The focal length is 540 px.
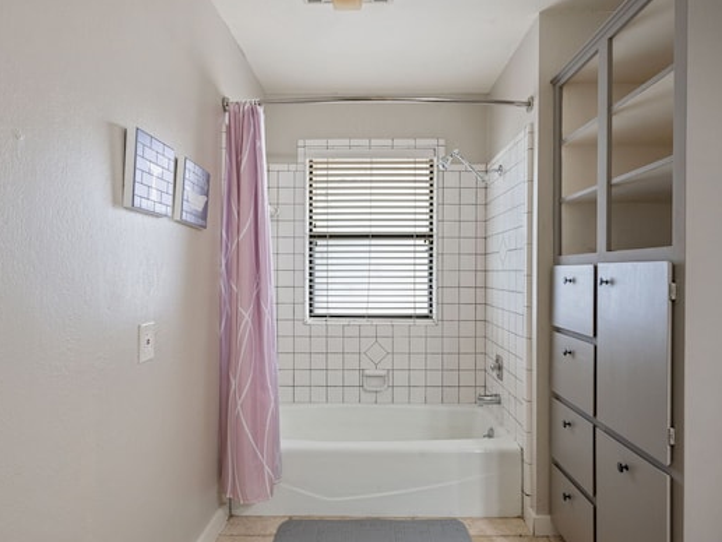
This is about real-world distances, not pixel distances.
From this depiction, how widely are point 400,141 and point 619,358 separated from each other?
217 cm

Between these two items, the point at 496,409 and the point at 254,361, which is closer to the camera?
the point at 254,361

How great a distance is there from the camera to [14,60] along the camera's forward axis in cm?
108

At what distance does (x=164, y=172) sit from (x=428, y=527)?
1.96 m

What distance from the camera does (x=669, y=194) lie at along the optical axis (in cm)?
213

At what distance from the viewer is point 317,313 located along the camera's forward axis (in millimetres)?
3603

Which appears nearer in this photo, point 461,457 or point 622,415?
point 622,415

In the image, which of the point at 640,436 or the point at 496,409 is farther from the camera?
the point at 496,409

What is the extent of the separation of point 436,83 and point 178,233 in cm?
204

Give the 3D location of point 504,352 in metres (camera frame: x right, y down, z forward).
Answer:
(0.81, 0.46, 2.99)

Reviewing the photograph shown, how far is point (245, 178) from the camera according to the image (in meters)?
2.42

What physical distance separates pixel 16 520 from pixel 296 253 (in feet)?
8.33

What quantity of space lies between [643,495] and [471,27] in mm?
2125

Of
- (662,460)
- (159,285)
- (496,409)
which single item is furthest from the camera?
(496,409)

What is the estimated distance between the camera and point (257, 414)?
95.7 inches

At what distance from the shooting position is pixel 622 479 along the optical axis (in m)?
1.74

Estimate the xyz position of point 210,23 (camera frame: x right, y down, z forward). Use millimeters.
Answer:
(-654, -1076, 2340)

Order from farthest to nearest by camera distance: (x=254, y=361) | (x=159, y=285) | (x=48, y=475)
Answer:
(x=254, y=361)
(x=159, y=285)
(x=48, y=475)

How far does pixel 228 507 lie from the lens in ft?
8.60

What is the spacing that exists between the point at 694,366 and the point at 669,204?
45.4 inches

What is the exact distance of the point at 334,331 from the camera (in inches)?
139

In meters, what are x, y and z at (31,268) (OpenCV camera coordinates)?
(-0.69, 0.00, 1.14)

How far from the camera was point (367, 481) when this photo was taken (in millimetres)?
2632
